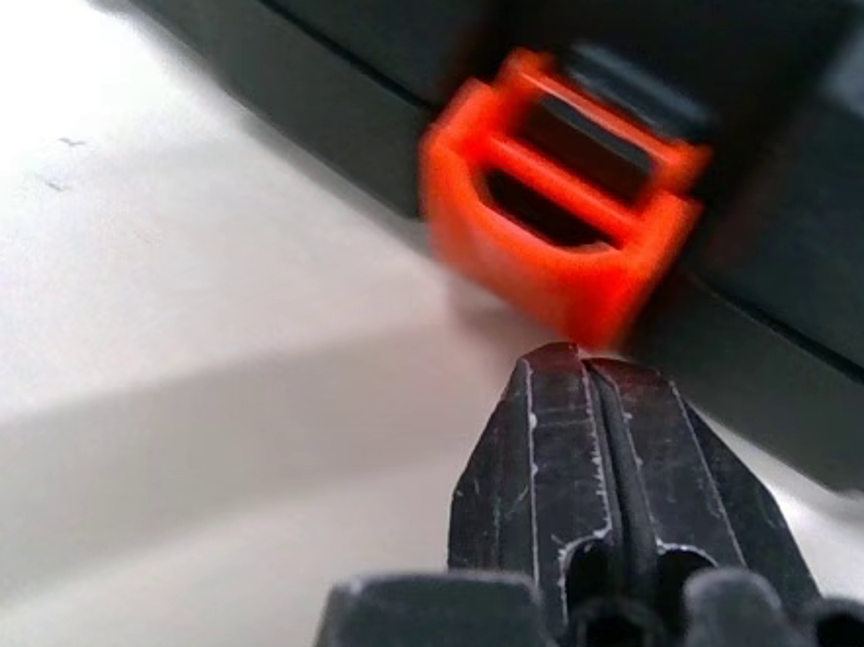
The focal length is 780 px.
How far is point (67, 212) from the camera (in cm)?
10.7
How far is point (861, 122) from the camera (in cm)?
6.6
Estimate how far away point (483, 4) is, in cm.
7.8
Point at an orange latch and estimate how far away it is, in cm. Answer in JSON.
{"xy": [565, 219], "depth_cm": 8.7}
